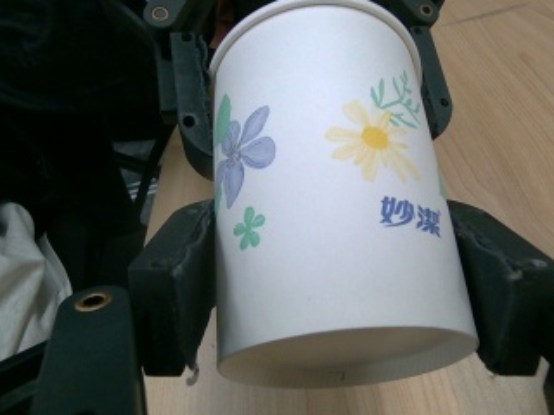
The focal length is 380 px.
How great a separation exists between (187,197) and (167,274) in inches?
10.40

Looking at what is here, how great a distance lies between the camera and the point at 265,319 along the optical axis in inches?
3.11

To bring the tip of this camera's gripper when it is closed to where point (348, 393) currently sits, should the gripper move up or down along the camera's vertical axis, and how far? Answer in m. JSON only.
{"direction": "down", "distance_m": 0.088}

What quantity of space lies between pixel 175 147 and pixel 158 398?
0.776 feet

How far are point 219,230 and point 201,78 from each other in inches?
2.31

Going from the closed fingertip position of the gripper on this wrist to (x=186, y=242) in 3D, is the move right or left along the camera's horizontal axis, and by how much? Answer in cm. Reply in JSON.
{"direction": "left", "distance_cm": 3.2}

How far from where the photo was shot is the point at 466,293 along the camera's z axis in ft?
0.244

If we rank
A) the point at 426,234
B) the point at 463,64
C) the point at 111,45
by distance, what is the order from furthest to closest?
1. the point at 463,64
2. the point at 111,45
3. the point at 426,234

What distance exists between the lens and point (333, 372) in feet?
0.320

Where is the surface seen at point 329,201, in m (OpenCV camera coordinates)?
(0.010, -0.001, 0.070)

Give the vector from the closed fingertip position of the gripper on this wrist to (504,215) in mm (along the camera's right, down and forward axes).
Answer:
(128, -2, 116)

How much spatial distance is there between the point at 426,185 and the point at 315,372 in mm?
55

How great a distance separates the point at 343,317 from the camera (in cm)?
7.1

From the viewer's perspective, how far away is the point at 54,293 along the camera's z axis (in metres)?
0.288

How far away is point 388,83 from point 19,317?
0.868 ft

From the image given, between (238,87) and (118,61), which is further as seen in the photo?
(118,61)

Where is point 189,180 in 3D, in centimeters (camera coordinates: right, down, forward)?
(-7.7, -2.4, 33.9)

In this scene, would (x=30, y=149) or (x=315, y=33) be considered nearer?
(x=315, y=33)

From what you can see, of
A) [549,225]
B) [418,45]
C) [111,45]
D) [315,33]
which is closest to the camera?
[315,33]

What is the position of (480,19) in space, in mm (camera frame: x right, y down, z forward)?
(215, -199, 384)

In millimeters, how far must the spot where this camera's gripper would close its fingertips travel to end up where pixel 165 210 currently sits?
236

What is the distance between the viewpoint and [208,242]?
0.083 m

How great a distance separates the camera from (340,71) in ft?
0.295

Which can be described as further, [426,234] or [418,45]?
[418,45]

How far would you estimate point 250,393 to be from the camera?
20.3cm

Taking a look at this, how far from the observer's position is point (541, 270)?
0.062 m

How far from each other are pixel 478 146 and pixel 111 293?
27.6 cm
